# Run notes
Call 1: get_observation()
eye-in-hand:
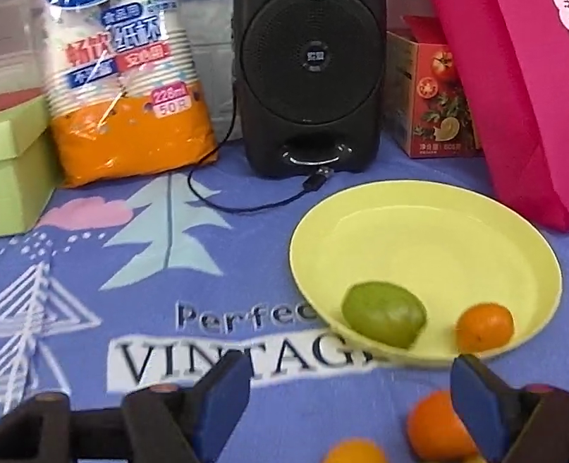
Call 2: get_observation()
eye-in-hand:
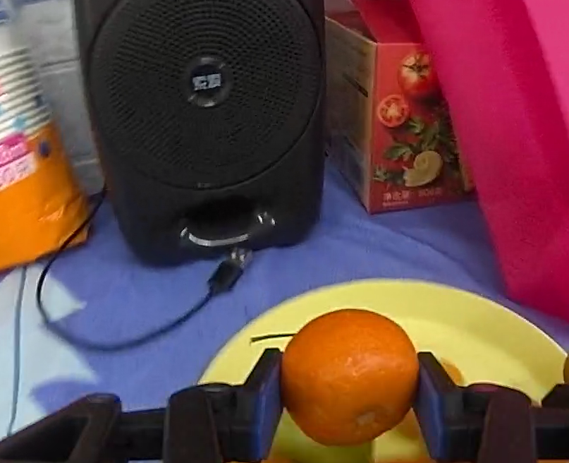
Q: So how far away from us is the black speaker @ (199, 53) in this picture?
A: Roughly 24.1 centimeters.
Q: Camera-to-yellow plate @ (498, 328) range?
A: Roughly 24.1 centimeters.
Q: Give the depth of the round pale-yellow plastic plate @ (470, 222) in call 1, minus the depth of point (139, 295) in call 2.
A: 10.7 centimeters.
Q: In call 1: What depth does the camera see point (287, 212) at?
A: Roughly 41.8 centimeters.
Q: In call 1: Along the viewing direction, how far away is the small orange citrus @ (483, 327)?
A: Roughly 27.5 centimeters.
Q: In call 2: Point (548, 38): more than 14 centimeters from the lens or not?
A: Yes.
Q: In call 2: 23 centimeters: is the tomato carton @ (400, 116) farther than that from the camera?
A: Yes.
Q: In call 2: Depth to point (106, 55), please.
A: Roughly 23.2 centimeters.
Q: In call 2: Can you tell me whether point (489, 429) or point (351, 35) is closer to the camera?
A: Point (489, 429).
